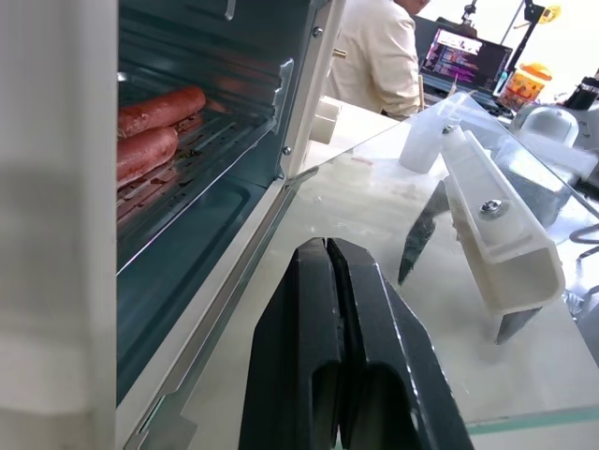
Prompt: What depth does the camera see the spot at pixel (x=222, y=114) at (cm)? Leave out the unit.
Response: 30.3

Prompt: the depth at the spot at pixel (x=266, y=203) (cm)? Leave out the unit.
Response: 29.7

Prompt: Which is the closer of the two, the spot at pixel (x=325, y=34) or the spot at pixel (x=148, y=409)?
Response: spot at pixel (x=148, y=409)

